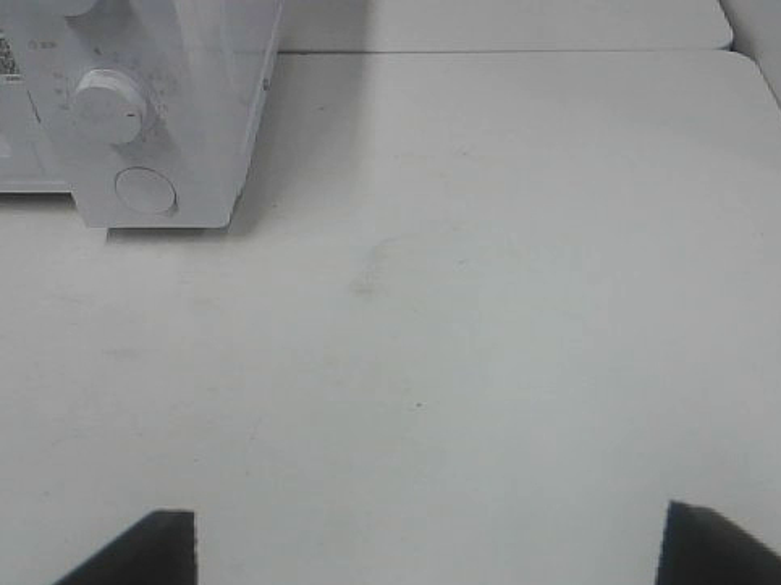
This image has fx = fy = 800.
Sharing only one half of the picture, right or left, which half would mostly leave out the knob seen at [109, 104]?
right
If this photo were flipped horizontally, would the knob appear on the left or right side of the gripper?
right
